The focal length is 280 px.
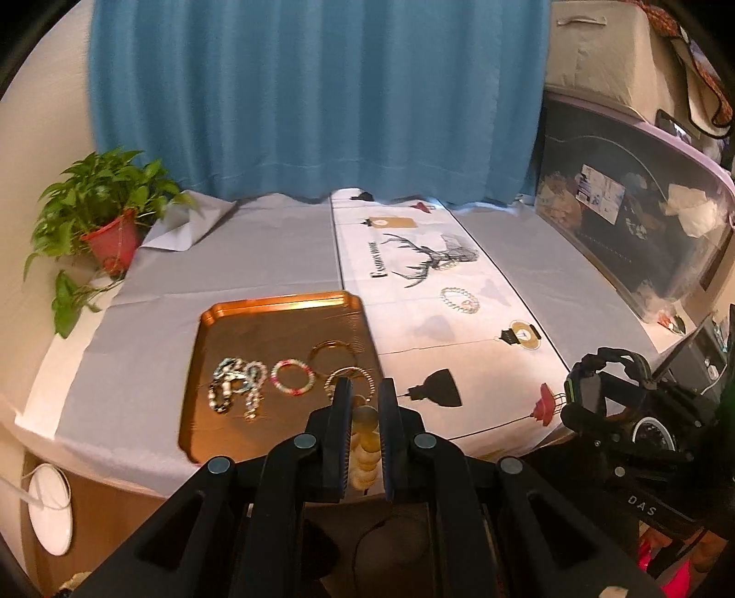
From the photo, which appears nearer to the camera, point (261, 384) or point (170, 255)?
point (261, 384)

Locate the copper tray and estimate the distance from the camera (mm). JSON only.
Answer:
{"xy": [276, 306], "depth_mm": 425}

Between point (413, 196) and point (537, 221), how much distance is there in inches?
16.03

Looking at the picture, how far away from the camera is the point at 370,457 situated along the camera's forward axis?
0.387ft

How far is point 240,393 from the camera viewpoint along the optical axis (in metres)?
0.315

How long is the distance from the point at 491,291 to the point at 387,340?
0.749 feet

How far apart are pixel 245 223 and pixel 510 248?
2.127 ft

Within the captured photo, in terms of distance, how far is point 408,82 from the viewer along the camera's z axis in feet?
1.618

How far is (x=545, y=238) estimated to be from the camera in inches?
25.94

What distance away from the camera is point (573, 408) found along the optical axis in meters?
0.145

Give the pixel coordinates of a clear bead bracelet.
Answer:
[460,300]

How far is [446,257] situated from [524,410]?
1.131 ft

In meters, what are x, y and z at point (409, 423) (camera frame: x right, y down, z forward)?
(0.014, 0.036, 0.086)

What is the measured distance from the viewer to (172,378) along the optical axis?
319 millimetres

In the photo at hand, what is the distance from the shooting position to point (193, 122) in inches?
18.76

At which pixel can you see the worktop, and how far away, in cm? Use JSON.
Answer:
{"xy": [276, 249], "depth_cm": 55.2}

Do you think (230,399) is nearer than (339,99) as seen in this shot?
Yes

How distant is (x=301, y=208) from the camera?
0.699 m

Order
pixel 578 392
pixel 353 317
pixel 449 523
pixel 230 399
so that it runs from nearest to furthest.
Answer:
pixel 449 523, pixel 578 392, pixel 230 399, pixel 353 317

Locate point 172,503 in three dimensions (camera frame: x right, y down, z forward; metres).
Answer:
(-0.044, 0.044, 0.042)
